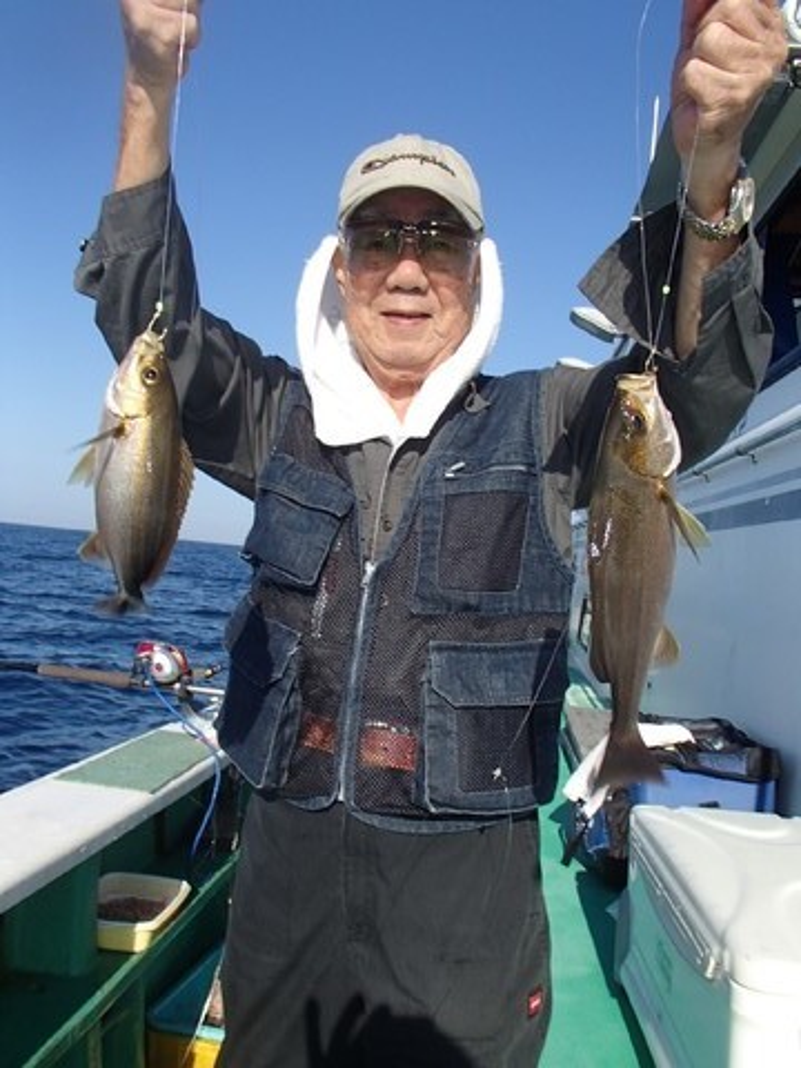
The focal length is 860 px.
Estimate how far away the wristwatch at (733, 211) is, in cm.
79.0
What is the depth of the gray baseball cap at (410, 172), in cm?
98.5
